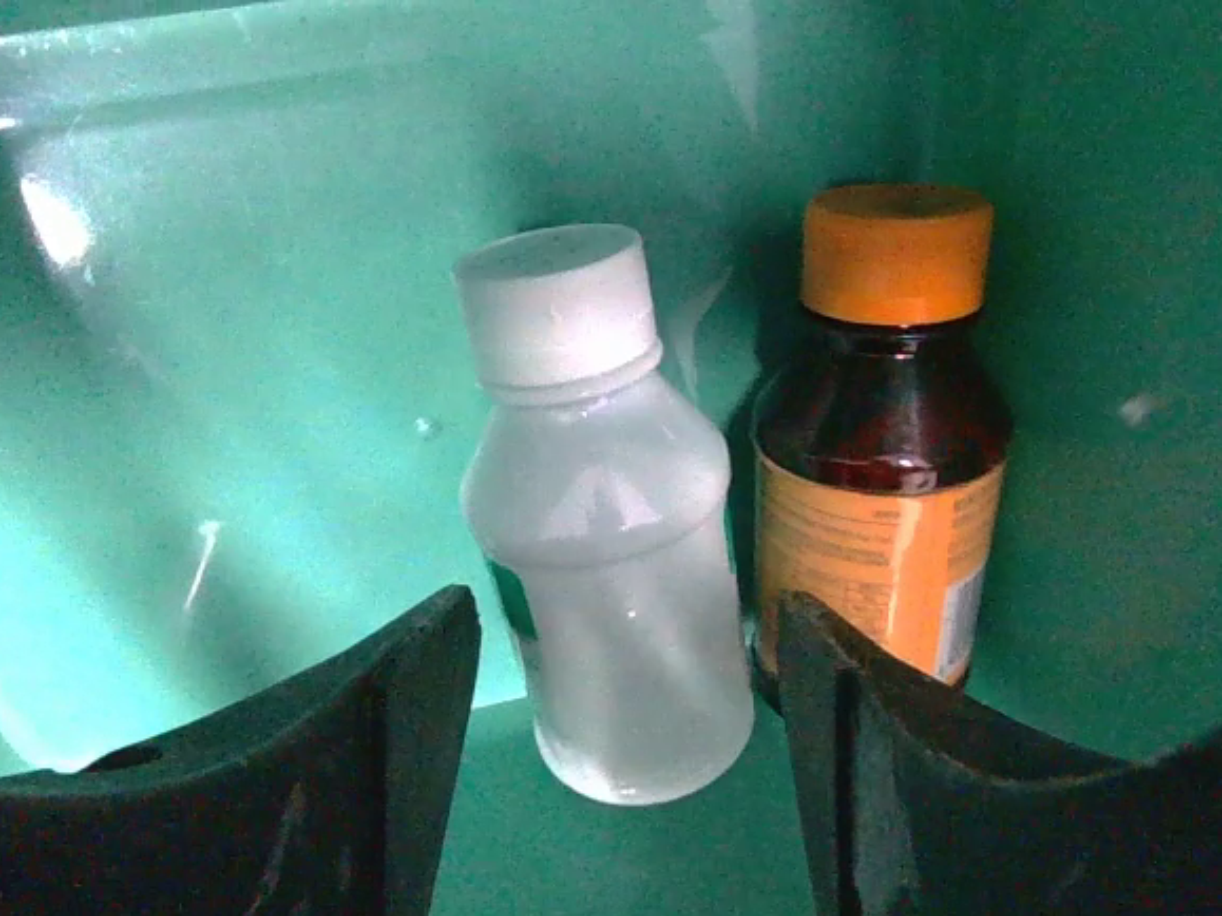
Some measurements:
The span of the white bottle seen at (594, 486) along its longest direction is 0.102 m.
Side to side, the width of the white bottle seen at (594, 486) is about 0.040 m.
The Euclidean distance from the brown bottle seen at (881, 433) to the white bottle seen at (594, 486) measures 0.046 m.
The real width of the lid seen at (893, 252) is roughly 0.027 m.
